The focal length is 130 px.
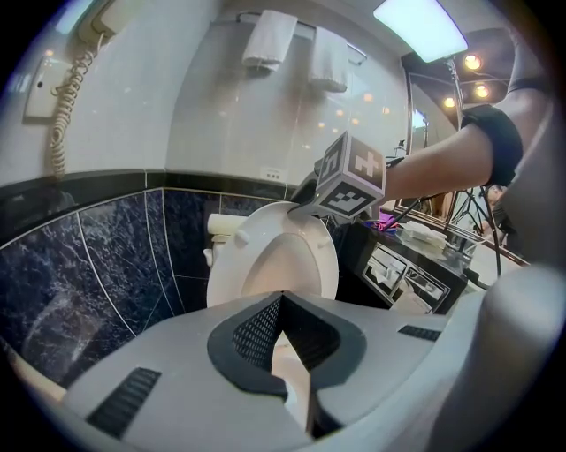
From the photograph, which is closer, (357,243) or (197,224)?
(197,224)

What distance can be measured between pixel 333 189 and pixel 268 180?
0.375 meters

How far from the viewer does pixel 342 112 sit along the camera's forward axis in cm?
44.1

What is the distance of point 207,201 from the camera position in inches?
17.93

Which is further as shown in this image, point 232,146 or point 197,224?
point 197,224

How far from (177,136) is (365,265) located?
2.910 feet

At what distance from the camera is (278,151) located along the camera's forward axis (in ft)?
1.481

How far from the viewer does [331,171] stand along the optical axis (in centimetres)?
14.2

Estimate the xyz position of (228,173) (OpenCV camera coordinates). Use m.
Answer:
(-0.180, -0.178, 0.441)

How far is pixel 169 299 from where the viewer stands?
45.5 cm

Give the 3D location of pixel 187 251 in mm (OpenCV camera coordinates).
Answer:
(-393, 118, 498)

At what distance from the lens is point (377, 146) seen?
1.718ft

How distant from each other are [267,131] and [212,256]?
467 mm

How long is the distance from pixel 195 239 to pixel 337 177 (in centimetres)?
55.5

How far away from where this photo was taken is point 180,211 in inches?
17.41

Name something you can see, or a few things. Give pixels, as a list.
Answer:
- seat (274,257)

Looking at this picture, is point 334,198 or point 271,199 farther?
point 271,199

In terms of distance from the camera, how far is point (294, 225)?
30.1cm
